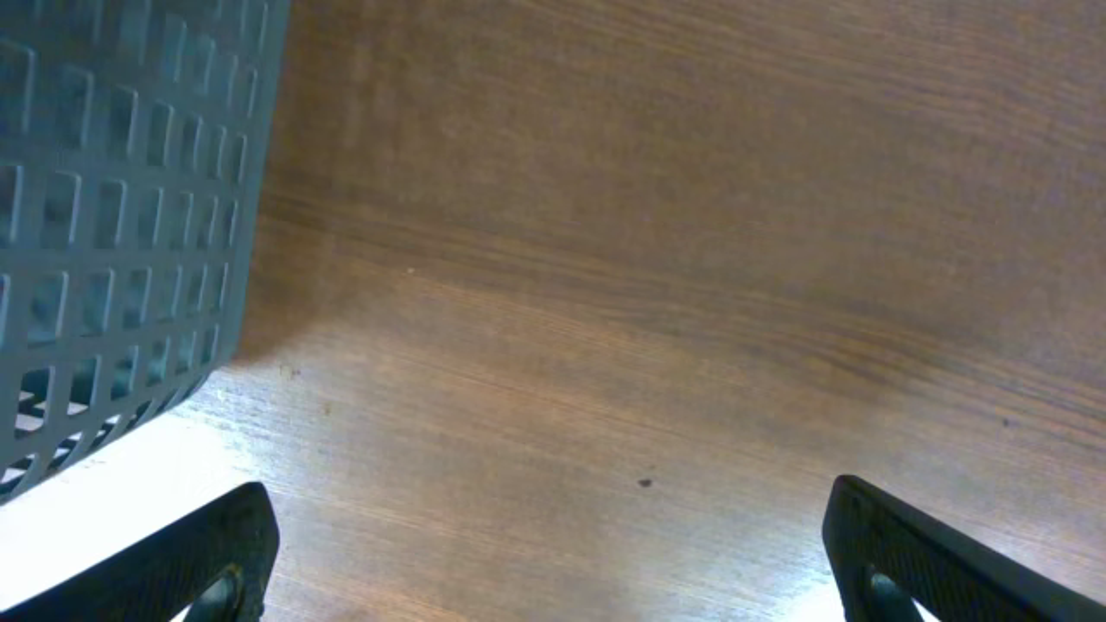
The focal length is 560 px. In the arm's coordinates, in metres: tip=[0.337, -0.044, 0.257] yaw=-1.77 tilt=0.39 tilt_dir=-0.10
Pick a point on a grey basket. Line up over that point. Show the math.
Grey basket: pixel (140, 76)
Going straight down, the gripper lands at: (570, 338)
Gap right in the image: about -0.173 m
Gap up in the image: about 0.119 m
Image right, in the arm's axes = (cos(yaw), sin(yaw)) = (cos(-1.77), sin(-1.77)) = (-0.198, -0.980)
Image up, in the arm's axes = (-sin(yaw), cos(yaw)) = (0.980, -0.198)
Move = gap right * image right + gap up * image up = -0.173 * (-0.198, -0.980) + 0.119 * (0.980, -0.198) = (0.151, 0.146) m
New position = tip + move = (0.337, -0.044) + (0.151, 0.146) = (0.488, 0.102) m
Length of the move = sqrt(0.151^2 + 0.146^2) = 0.210 m
Lined up already (within 0.02 m)? 0.210 >= 0.02, so no
